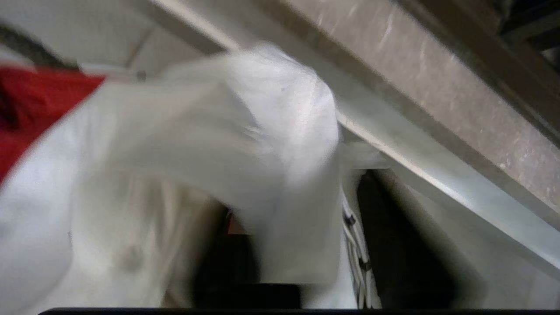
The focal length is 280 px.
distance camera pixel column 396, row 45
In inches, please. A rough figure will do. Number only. 13
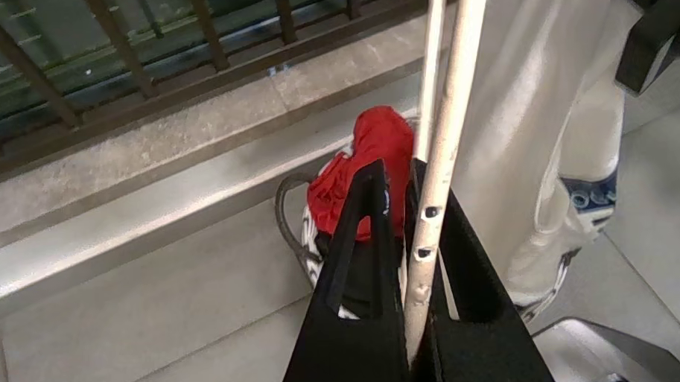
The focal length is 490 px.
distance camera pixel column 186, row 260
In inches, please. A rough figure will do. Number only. 41
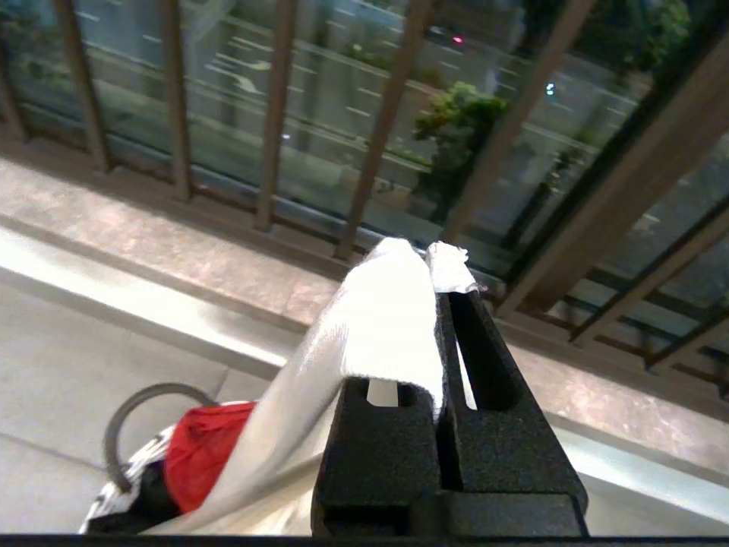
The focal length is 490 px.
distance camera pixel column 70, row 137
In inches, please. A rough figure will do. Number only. 30
